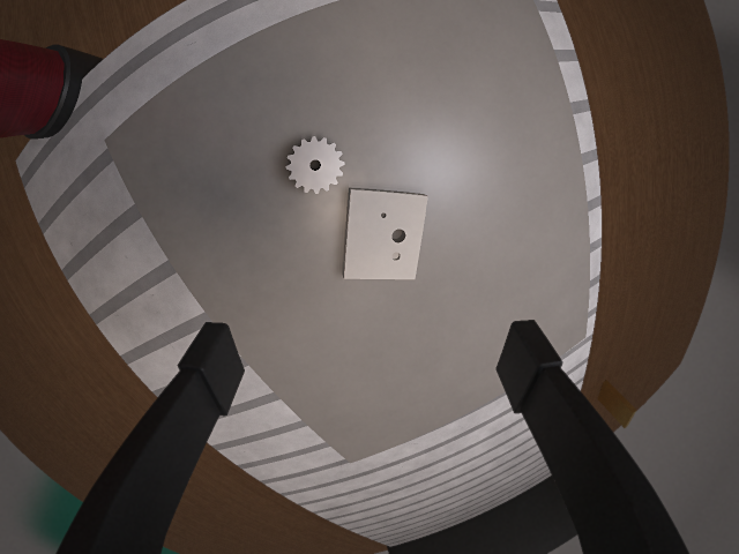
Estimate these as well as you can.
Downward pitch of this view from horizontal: 63 degrees
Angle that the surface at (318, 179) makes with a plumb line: 90 degrees
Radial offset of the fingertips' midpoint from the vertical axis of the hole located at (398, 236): 5 centimetres
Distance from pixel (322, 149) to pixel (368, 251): 9 centimetres
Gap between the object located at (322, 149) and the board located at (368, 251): 1 centimetre
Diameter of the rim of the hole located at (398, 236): 1 centimetre
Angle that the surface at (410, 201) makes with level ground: 1 degree
